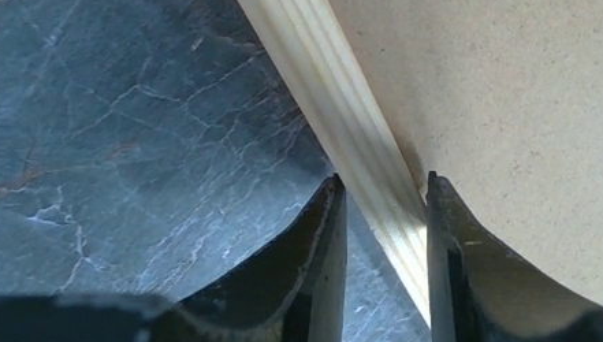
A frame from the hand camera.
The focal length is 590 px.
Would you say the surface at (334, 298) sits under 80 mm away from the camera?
No
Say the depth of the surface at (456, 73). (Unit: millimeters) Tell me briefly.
138 mm or so.
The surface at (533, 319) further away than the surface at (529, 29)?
No
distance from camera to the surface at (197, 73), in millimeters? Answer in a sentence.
It's about 131 mm away.
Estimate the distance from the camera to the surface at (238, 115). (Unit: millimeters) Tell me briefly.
Around 140 mm.
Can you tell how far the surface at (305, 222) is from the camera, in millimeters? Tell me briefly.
113 mm or so.
